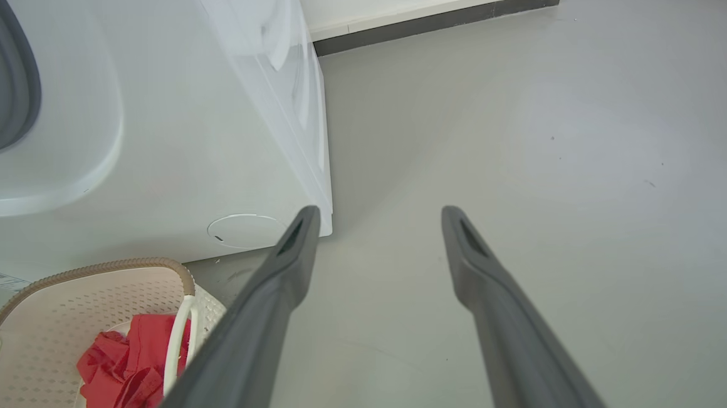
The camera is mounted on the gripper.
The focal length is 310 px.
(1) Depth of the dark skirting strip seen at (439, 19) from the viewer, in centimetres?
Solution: 82 centimetres
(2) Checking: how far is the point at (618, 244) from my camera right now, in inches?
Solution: 18 inches
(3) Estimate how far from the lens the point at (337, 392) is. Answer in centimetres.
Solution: 43 centimetres
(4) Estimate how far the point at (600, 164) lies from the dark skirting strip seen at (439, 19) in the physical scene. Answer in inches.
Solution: 22 inches
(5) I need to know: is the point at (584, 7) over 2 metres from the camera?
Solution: No
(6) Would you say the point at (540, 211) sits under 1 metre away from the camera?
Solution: Yes
